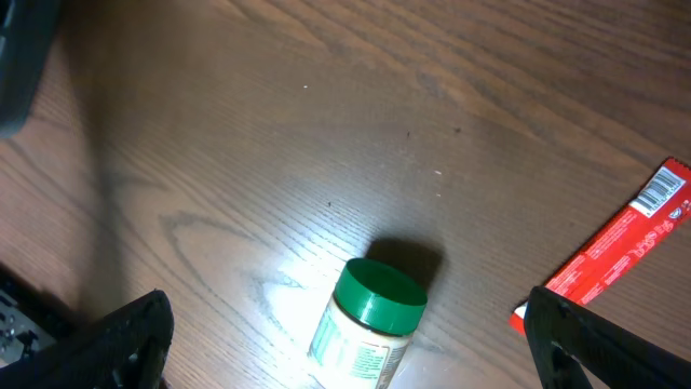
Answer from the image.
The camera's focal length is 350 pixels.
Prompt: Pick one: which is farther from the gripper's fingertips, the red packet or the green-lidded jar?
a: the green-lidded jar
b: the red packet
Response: b: the red packet

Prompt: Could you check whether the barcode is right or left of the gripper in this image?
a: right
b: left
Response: a: right

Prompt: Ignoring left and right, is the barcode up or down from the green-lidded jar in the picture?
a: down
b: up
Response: b: up

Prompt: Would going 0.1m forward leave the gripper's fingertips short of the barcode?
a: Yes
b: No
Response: a: Yes

